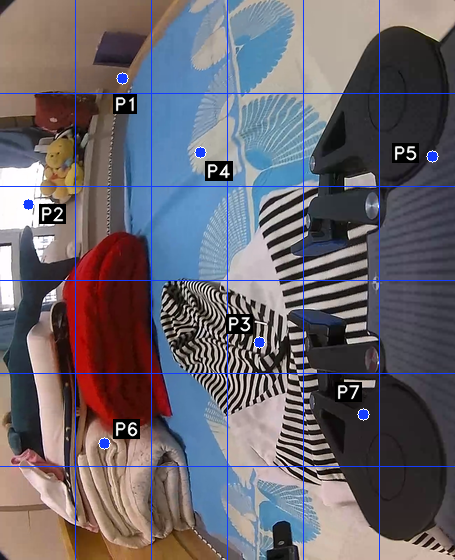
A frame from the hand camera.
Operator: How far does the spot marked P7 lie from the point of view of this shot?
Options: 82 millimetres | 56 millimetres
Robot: 56 millimetres
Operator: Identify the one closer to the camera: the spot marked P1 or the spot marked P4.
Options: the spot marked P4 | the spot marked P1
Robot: the spot marked P4
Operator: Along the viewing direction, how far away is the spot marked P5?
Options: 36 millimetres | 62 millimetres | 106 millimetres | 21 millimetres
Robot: 36 millimetres
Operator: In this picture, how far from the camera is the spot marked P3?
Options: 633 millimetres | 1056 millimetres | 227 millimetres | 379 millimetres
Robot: 379 millimetres
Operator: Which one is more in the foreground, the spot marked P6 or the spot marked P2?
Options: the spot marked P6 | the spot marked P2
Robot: the spot marked P6
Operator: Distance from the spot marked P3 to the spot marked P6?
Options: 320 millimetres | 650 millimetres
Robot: 650 millimetres
